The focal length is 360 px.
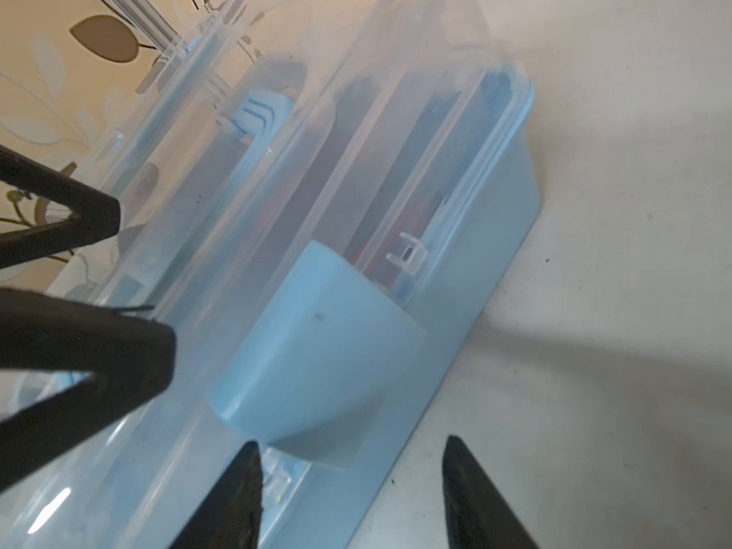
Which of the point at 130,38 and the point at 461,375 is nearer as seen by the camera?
the point at 461,375

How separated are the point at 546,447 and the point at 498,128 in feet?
0.375

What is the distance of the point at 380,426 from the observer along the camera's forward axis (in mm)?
159

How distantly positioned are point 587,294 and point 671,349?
0.106 feet

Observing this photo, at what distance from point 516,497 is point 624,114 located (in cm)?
17.8

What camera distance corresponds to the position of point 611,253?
165 millimetres

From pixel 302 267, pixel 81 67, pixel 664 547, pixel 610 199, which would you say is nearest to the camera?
pixel 302 267

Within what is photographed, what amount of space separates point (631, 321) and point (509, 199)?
0.213 ft

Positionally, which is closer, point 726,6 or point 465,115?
point 465,115

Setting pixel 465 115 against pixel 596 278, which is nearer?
pixel 465 115

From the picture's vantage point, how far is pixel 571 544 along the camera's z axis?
0.131 m

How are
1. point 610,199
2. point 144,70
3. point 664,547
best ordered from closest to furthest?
point 664,547, point 610,199, point 144,70

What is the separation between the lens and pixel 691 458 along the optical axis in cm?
12.7

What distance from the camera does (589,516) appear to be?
0.132 metres

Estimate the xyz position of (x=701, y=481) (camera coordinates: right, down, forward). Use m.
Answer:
(0.105, 0.060, 0.124)

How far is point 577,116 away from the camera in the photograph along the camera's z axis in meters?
0.204

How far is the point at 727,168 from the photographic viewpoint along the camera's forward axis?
157 millimetres

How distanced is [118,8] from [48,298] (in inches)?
30.27

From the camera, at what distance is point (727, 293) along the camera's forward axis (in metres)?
0.140

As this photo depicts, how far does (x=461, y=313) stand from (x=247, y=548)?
12.2cm

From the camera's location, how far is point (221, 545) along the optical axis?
0.222 ft

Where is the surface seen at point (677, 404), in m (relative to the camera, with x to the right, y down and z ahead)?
(0.107, 0.041, 0.134)

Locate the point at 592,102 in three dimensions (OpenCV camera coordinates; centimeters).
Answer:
(12.3, -8.8, 20.3)
